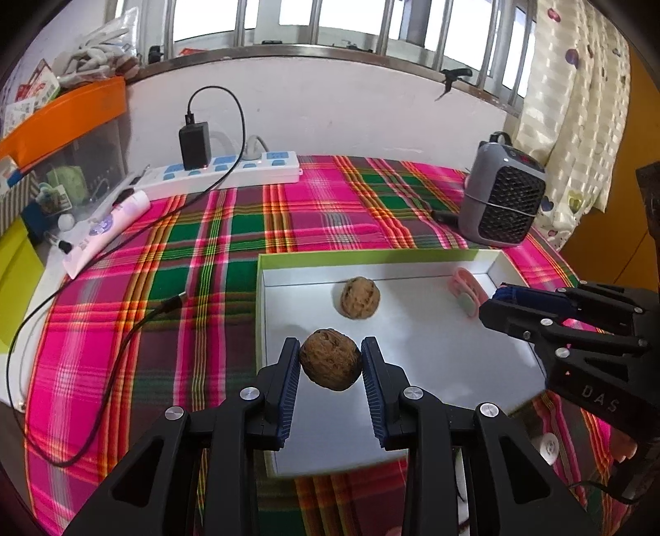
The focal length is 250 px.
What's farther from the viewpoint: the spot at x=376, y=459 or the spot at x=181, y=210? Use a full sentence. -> For the spot at x=376, y=459 versus the spot at x=181, y=210, the deeper object is the spot at x=181, y=210.
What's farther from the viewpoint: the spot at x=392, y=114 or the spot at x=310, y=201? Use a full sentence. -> For the spot at x=392, y=114 versus the spot at x=310, y=201, the deeper object is the spot at x=392, y=114.
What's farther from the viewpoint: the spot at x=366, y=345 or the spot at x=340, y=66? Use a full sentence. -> For the spot at x=366, y=345 versus the spot at x=340, y=66, the deeper object is the spot at x=340, y=66.
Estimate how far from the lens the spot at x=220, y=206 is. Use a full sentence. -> Along the camera's viewing axis, the spot at x=220, y=206 is 28.6 cm out.
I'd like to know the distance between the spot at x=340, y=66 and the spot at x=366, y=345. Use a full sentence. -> The 3D distance between the spot at x=340, y=66 and the spot at x=366, y=345 comes to 49.8 cm.
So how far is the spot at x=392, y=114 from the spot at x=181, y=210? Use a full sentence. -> The actual distance between the spot at x=392, y=114 and the spot at x=181, y=210 is close to 44.6 cm.
